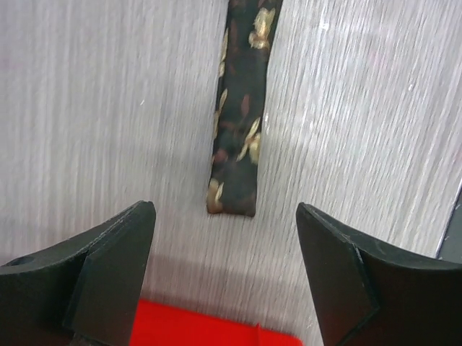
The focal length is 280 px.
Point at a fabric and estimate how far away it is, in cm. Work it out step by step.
Position in the image: (253, 18)
Edges: (217, 103), (263, 109)
Apparent size = sqrt((263 - 217)^2 + (109 - 103)^2) = 46 px
True size ≈ 3.3 cm
Distance = focal length * true size / apparent size = 280 * 3.3 / 46 = 20.1 cm
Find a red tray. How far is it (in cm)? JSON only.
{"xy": [161, 324], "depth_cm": 21.6}
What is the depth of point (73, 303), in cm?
7.2
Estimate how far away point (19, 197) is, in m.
0.239
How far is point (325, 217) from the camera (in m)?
0.118
